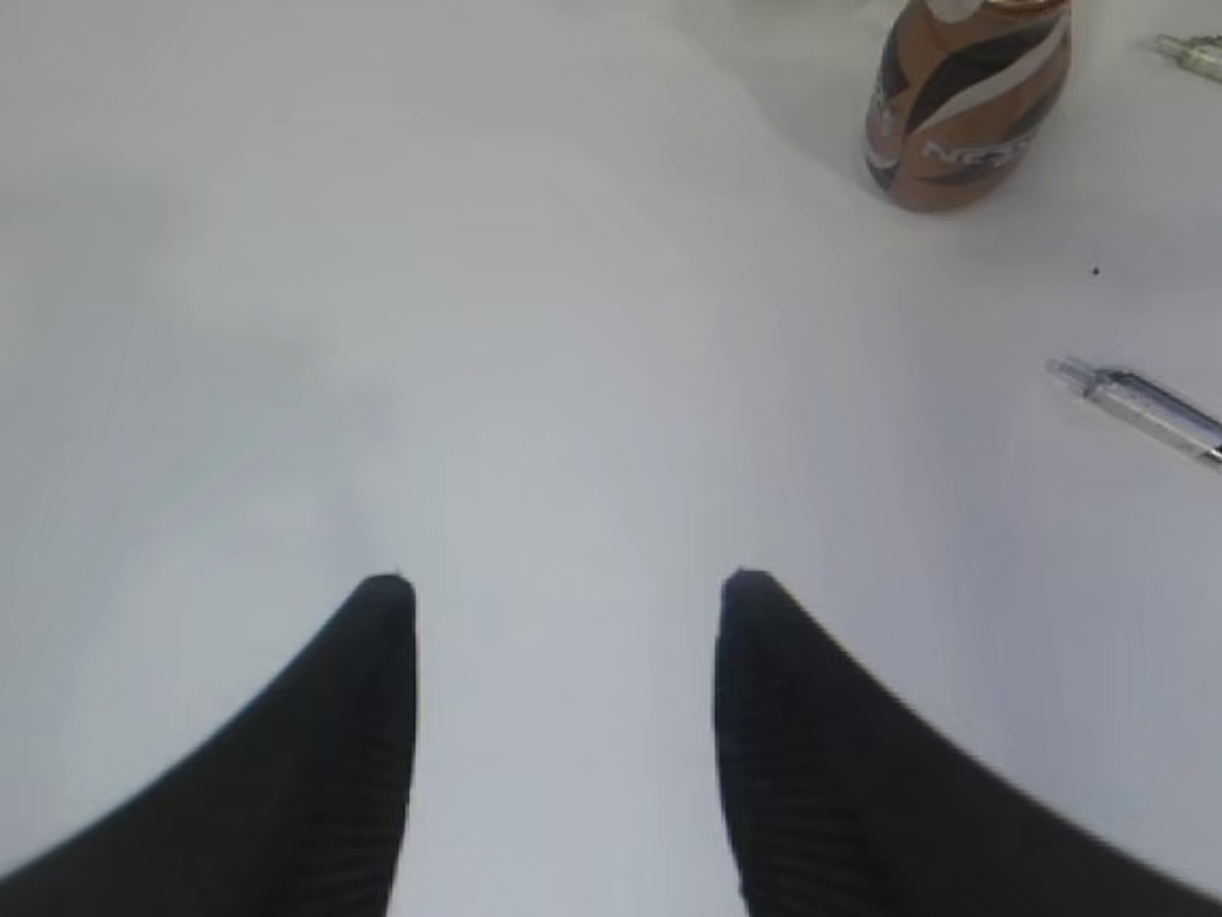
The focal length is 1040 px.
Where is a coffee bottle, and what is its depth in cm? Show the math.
Pixel: (974, 66)
Edge pixels: (895, 23), (1067, 68)
Span in pixels = √((1067 − 895)² + (68 − 23)²) = 178 px
Physical span ≈ 5.2 cm
Distance = focal length × physical span / span in pixels = 1040 × 5.2 / 178 = 30.4 cm
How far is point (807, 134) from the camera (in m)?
0.423
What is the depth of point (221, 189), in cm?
47.2
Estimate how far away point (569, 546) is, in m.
0.409
